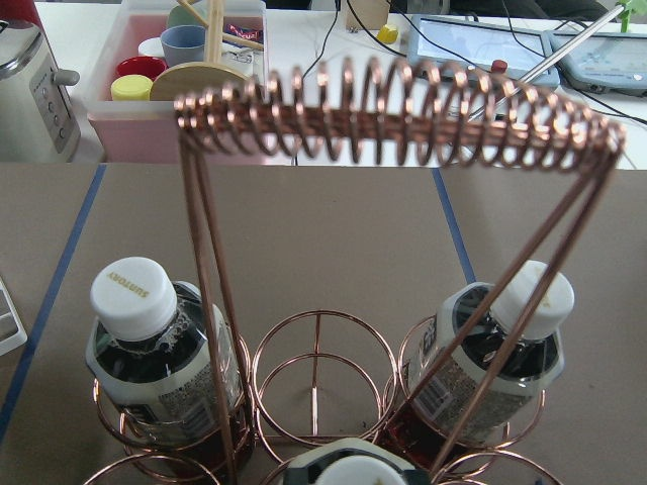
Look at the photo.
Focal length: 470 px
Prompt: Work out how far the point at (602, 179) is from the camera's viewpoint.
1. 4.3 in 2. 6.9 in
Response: 1. 4.3 in

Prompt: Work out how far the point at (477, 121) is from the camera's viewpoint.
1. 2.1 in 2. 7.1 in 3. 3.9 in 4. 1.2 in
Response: 3. 3.9 in

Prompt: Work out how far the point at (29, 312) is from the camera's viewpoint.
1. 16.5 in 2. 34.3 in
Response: 1. 16.5 in

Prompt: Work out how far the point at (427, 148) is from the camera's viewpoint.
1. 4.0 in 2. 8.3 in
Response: 1. 4.0 in

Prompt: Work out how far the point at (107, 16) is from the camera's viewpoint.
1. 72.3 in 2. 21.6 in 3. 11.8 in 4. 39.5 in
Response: 4. 39.5 in

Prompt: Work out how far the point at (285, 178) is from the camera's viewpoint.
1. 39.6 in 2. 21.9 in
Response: 2. 21.9 in

